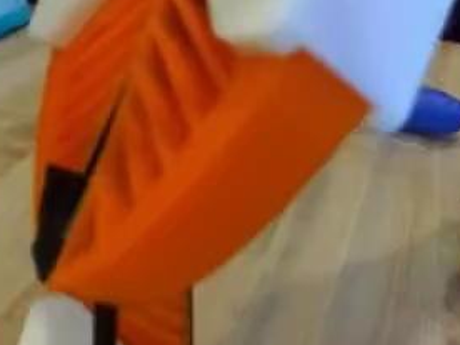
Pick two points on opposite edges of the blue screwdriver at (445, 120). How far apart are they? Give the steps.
True span ≈ 4.2 cm
Edges: (436, 139), (457, 99)
Apparent span = sqrt((457 - 436)^2 + (139 - 99)^2) = 45 px
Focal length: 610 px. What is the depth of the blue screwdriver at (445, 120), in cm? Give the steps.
Distance = focal length * true span / apparent span = 610 * 4.2 / 45 = 56.9 cm
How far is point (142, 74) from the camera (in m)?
0.124
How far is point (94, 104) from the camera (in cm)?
14.8
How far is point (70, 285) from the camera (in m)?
0.124
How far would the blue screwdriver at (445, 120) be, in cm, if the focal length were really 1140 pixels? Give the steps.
Distance = focal length * true span / apparent span = 1140 * 4.2 / 45 = 106.4 cm
